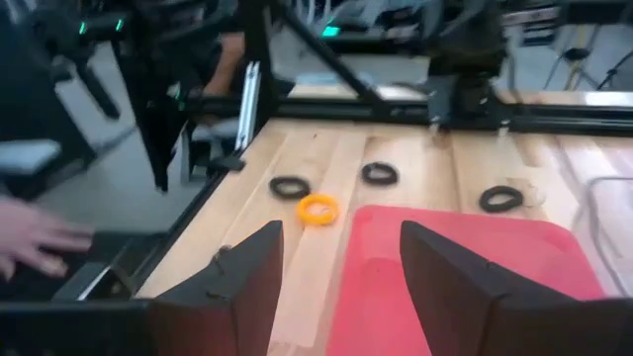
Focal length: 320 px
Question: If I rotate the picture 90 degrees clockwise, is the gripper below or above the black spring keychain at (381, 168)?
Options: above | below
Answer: above

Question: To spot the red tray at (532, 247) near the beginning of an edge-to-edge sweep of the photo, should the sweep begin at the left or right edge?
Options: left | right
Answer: right

